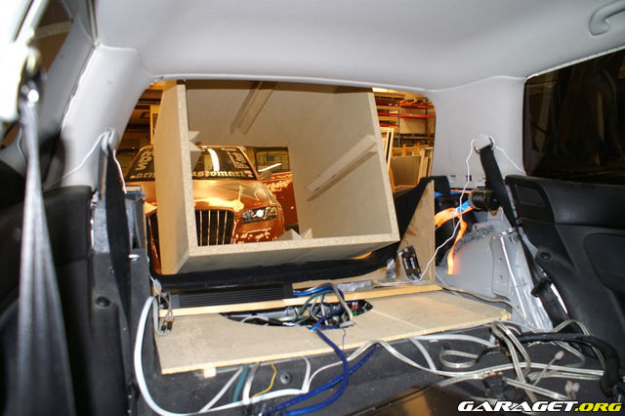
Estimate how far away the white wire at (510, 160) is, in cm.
145.0
